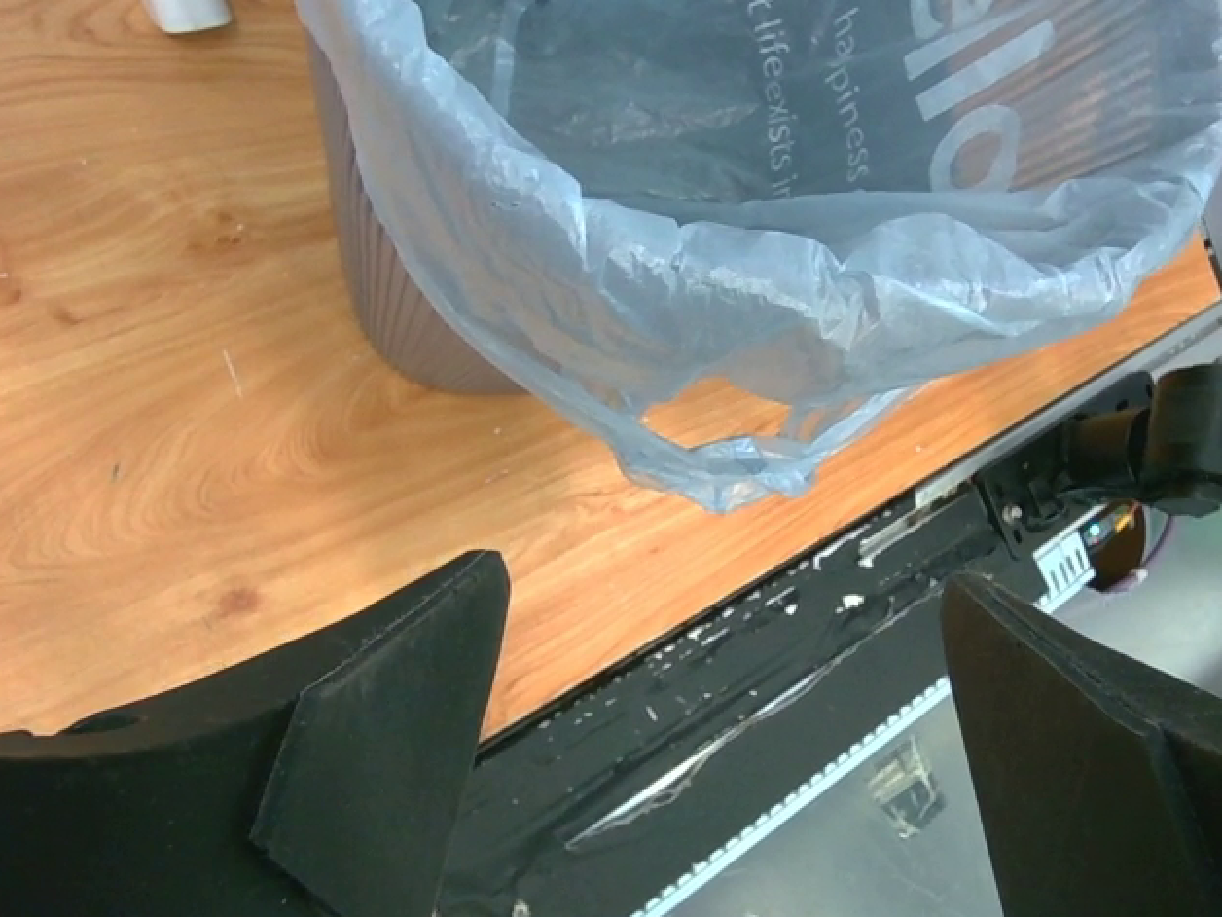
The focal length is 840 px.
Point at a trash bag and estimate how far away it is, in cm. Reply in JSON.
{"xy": [804, 199], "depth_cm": 36.0}
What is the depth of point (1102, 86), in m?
0.268
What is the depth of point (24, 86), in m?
0.355
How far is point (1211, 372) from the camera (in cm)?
50.3
